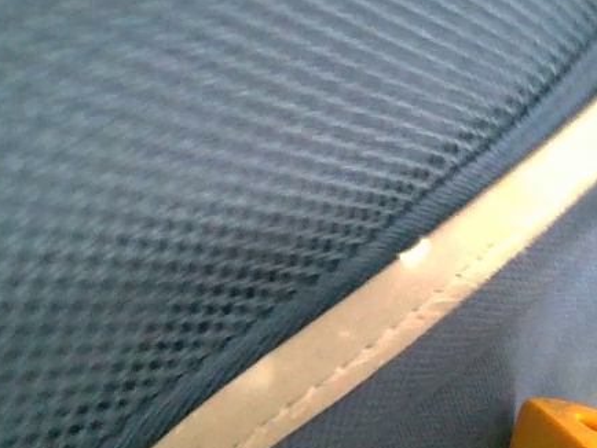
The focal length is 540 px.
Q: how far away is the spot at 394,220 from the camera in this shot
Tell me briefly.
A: The estimated depth of the spot at 394,220 from the camera is 8.1 centimeters.
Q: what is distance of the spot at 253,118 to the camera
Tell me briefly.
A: The spot at 253,118 lies at roughly 6.7 centimeters from the camera.
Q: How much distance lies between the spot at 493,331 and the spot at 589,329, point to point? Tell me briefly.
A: Straight-line distance, the spot at 493,331 to the spot at 589,329: 3.0 centimeters.
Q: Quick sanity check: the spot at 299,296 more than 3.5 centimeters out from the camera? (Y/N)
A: Y
